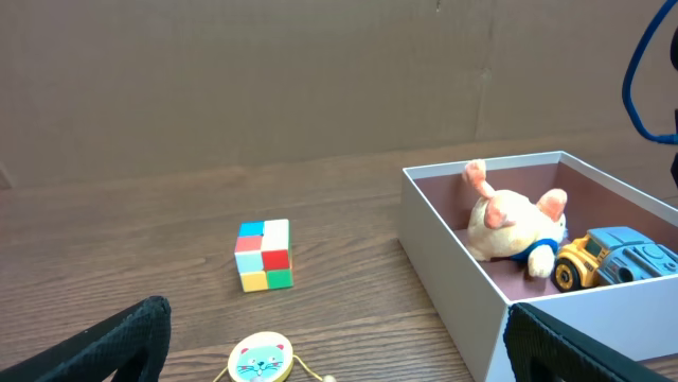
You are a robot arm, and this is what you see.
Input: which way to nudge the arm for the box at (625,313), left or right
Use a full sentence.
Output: From the hand's current position, the box at (625,313) is to the right.
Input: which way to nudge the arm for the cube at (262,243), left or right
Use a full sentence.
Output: From the hand's current position, the cube at (262,243) is to the left.
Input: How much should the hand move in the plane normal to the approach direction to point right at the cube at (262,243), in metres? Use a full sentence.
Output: The in-plane displacement from the gripper axis to the cube at (262,243) amounts to 0.073 metres left and 0.113 metres down.
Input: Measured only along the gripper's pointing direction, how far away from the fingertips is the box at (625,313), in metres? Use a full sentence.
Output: The forward offset of the box at (625,313) from the gripper's fingertips along the tool axis is 0.094 metres.
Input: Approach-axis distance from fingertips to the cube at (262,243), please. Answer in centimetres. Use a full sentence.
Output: The approach depth from the fingertips to the cube at (262,243) is about 19.8 centimetres.
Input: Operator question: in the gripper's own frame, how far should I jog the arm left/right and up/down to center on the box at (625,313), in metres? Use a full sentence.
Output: In the end effector's frame, pointing the fingers straight at the box at (625,313) calls for a shift of 0.186 metres right and 0.096 metres down.
